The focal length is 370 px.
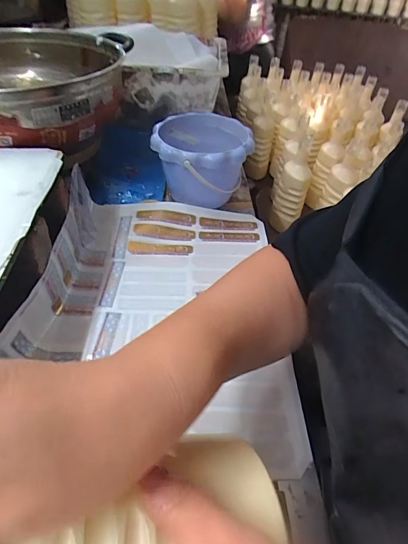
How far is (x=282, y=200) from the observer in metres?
0.974

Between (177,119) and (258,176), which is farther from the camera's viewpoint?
(258,176)

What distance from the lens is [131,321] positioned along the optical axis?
0.445 m

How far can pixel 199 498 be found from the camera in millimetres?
175

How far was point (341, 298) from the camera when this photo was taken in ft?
0.777

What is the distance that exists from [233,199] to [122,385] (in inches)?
20.13

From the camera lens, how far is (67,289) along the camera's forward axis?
0.462 meters

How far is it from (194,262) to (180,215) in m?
0.092

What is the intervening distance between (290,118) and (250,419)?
992mm

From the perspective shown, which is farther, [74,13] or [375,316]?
[74,13]

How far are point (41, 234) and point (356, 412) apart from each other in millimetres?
335

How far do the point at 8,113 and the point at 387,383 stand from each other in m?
0.468

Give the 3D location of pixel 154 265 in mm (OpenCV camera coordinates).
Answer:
(-69, -9, 518)

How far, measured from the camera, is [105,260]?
519mm

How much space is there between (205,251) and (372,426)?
354mm

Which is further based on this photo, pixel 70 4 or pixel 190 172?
pixel 70 4

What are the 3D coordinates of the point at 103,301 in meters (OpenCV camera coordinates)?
(-0.126, 0.037, 0.467)

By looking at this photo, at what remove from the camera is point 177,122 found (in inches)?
23.71

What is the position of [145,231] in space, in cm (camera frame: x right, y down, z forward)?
(-8.8, -6.1, 55.7)

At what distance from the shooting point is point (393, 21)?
215.3cm

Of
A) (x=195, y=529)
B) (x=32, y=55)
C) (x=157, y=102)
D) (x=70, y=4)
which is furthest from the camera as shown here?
(x=70, y=4)

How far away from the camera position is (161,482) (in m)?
0.178

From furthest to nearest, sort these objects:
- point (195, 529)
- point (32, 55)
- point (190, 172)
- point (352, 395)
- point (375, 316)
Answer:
point (32, 55) → point (190, 172) → point (352, 395) → point (375, 316) → point (195, 529)
